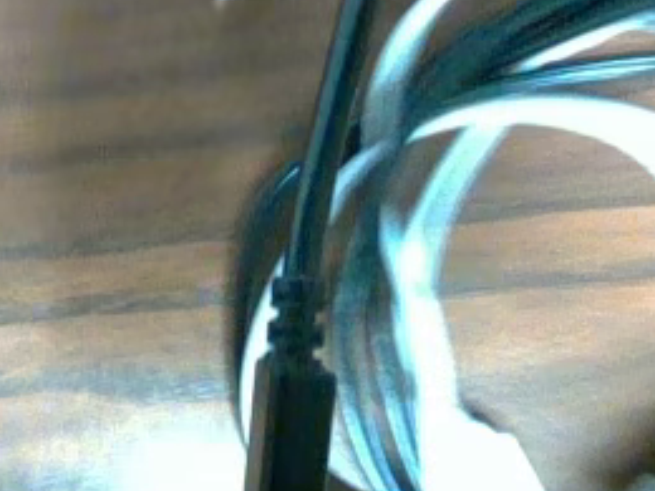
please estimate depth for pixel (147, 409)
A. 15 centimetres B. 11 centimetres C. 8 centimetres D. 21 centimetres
A.
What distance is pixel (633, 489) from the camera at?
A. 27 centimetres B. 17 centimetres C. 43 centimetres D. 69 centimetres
B.
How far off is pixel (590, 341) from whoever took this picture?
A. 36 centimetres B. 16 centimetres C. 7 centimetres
B.
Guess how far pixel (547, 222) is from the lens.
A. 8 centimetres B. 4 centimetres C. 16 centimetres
C.
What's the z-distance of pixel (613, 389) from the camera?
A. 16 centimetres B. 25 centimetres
A.
